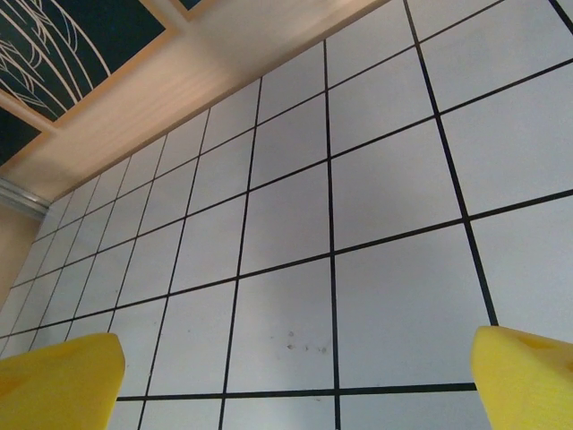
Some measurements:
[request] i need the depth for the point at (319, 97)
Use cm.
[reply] 39.0 cm
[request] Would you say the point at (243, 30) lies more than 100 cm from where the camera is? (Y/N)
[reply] N
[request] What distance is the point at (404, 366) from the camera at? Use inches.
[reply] 8.4 in
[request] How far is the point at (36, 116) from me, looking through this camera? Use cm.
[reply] 61.1 cm
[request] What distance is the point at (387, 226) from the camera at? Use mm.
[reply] 265 mm
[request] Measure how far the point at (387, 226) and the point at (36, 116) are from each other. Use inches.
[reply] 25.4 in
